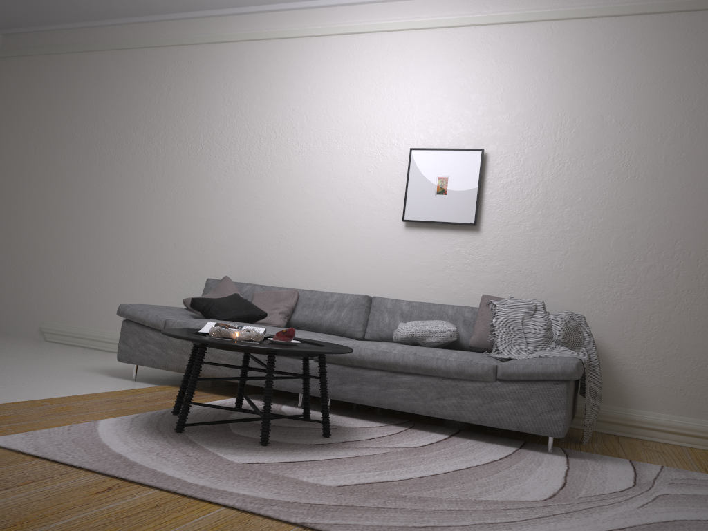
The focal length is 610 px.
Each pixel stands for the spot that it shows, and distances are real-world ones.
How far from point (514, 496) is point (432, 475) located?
1.12ft

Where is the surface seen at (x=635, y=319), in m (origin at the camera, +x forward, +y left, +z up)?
(4.10, -1.72, -0.36)

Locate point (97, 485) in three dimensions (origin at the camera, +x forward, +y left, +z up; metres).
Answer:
(1.95, 0.90, -0.70)

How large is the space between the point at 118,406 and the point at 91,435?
705 mm

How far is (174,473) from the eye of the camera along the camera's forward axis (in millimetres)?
2125

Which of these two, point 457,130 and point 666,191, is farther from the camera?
point 457,130

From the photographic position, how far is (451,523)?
192cm

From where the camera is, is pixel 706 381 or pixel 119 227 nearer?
pixel 706 381

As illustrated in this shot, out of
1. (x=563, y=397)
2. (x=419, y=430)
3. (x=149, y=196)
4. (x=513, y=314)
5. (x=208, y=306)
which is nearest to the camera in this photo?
(x=563, y=397)

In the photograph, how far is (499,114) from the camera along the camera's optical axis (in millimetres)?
4587

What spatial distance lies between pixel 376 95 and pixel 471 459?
10.3 feet

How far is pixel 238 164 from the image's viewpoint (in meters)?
5.38

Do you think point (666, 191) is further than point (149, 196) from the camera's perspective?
No

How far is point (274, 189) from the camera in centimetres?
522

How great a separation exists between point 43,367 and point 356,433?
99.8 inches

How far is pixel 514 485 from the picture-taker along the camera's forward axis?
8.07ft

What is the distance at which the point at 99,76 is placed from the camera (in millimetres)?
6081

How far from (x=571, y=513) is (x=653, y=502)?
0.50m

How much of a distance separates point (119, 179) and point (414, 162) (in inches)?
117

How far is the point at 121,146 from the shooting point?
232 inches

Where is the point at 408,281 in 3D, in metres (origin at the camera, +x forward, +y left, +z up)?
(4.70, -0.23, -0.12)

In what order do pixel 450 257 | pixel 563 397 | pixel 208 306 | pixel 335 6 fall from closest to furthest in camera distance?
pixel 563 397 → pixel 208 306 → pixel 450 257 → pixel 335 6

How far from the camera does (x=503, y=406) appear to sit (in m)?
3.22
